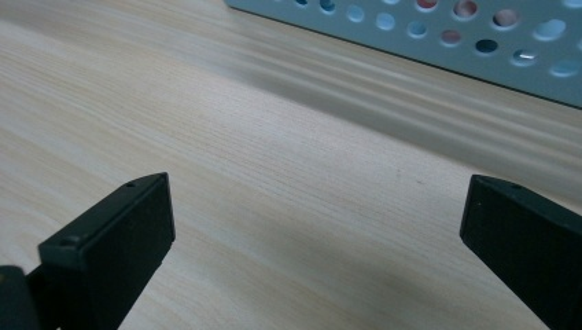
how far past the blue basket at pixel column 438, row 35 is the spot at pixel column 19, row 103, depth-wise
Use cm.
5.3 cm behind.
Which is farther out, the spot at pixel column 494, row 260 or the spot at pixel column 394, row 268?
Probably the spot at pixel column 394, row 268.
The spot at pixel column 293, row 216: more than 8 cm from the lens or not?
yep
Does the gap between the lens and the spot at pixel column 216, row 135 exceed 8 cm?
yep
What distance separates the spot at pixel column 430, row 168 from the camera? Use cm.
Depth: 13.7 cm.
Along the viewing direction, how far away is the spot at pixel column 556, row 90? Use cm.
Close to 13.2 cm.
